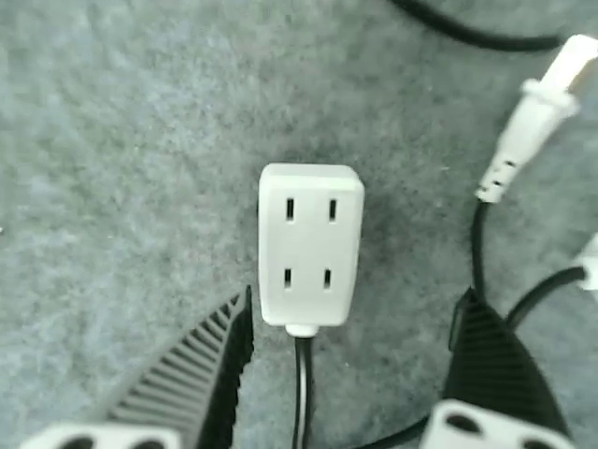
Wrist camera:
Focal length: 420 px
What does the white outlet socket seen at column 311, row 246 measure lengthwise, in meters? 0.048 meters
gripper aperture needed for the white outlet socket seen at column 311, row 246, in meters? 0.026 meters
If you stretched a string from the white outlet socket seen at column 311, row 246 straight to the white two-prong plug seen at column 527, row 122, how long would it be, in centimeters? 7.2 centimeters
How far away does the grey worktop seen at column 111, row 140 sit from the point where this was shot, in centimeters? 12.4 centimeters
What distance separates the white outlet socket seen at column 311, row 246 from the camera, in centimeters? 10.8 centimeters
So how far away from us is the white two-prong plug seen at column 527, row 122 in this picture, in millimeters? 121 millimeters
